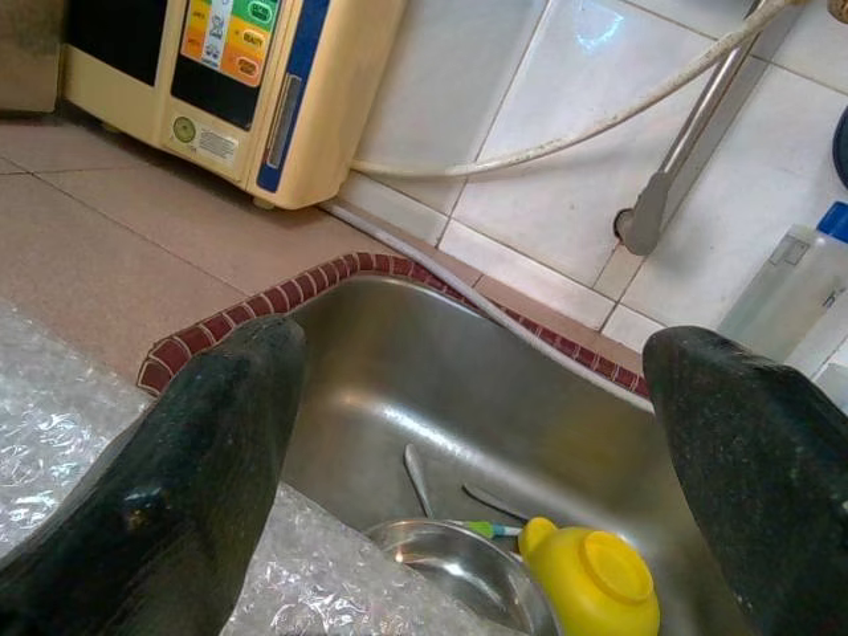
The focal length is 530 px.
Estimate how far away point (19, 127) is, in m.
0.409
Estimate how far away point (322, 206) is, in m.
0.520
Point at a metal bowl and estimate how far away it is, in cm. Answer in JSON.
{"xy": [457, 571], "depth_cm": 40.9}
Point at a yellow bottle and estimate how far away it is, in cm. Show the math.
Pixel: (590, 577)
Endpoints: (533, 576), (651, 576)
Apparent span = 651 - 533 = 118 px
Real span ≈ 9.4 cm
Depth = focal length · real span / apparent span = 530 · 9.4 / 118 = 42.2 cm
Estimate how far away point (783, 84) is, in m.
0.455
